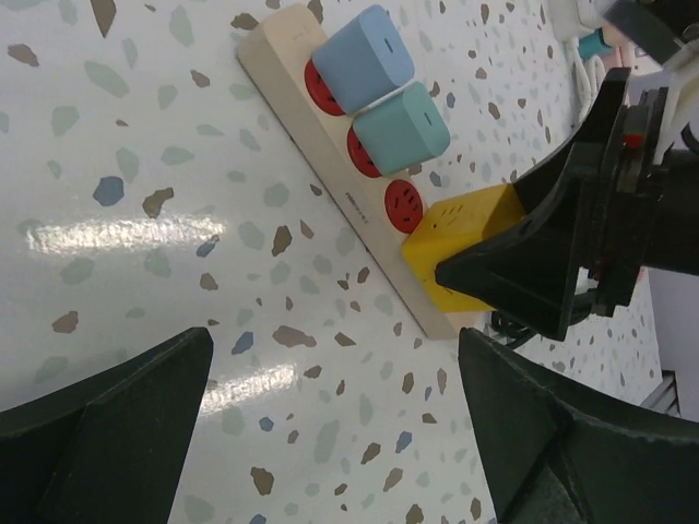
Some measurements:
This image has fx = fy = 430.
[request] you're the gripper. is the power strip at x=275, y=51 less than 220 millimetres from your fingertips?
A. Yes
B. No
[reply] A
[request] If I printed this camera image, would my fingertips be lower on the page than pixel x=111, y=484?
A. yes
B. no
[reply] B
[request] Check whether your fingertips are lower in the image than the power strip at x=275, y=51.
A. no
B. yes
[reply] B
